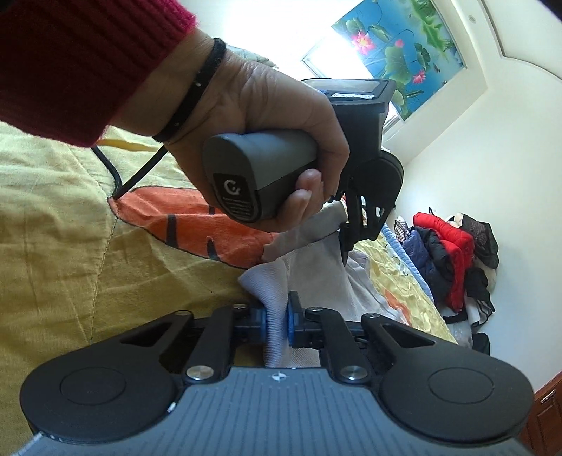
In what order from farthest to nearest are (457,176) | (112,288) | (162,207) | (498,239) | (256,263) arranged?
(457,176)
(498,239)
(256,263)
(162,207)
(112,288)

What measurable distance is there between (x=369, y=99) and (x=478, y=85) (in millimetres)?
3418

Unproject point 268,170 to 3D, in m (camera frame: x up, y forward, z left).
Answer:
(0.027, 0.107, 0.004)

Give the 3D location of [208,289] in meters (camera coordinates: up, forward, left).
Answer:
(-0.031, 0.142, 0.039)

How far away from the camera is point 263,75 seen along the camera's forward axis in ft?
0.330

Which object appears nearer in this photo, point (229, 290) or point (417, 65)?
point (229, 290)

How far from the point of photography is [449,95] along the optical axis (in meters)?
2.106

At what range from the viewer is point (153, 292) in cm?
11.3

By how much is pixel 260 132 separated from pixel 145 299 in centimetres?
9.3

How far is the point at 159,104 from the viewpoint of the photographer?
0.270 ft

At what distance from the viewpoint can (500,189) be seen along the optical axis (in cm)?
172.8

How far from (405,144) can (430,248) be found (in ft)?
5.265

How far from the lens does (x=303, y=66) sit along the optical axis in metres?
1.822

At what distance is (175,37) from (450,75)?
310.9cm

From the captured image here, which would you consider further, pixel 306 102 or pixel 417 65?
pixel 417 65

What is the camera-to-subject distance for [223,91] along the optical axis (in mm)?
96

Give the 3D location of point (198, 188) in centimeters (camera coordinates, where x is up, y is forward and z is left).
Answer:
(2.3, 12.3, 3.8)

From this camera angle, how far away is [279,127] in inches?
4.72

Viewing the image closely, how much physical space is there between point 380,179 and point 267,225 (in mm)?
109

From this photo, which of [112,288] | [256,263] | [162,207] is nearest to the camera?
[112,288]

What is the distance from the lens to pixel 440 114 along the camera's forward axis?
7.440 ft

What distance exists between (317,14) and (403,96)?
3.783 feet
